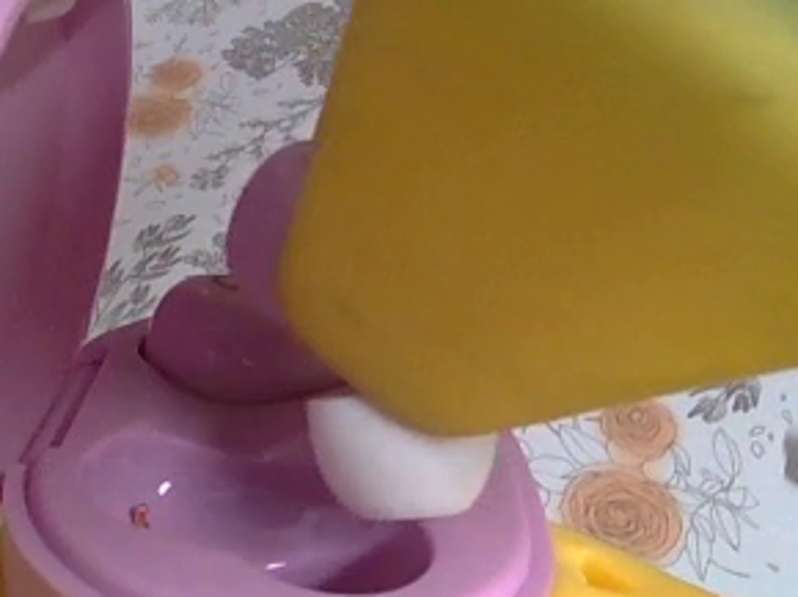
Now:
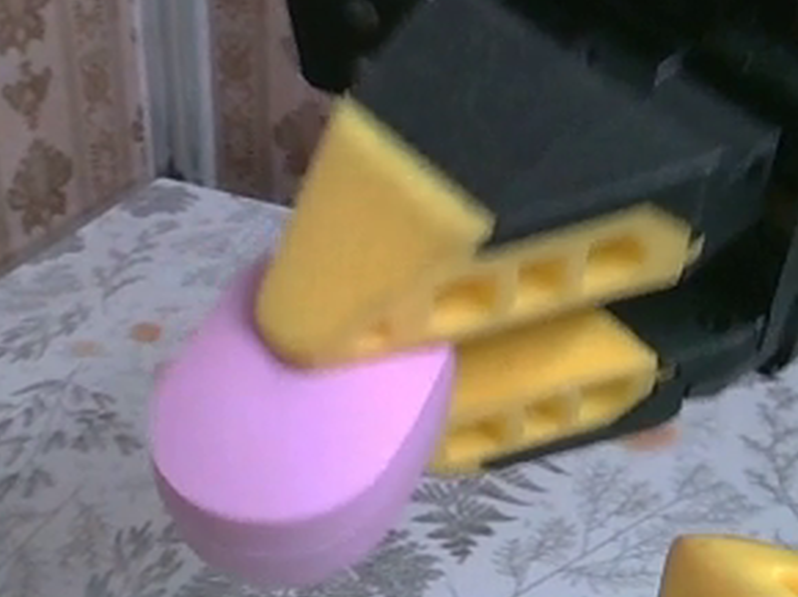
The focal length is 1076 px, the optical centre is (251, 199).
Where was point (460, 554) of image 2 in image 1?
hidden
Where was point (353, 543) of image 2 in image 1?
moved
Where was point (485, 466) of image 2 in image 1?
moved
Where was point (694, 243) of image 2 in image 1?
moved
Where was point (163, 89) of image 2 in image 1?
out of view
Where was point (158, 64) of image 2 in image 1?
out of view
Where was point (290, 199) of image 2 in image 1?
out of view
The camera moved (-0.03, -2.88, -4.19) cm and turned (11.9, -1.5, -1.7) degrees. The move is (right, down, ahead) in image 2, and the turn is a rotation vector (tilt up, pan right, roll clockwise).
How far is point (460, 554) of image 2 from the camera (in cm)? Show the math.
Same point in image 1: hidden, so can't triangulate
Depth: about 47.1 cm
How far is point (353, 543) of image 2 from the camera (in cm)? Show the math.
Same point in image 1: it moved, so can't triangulate
Depth: about 15.9 cm
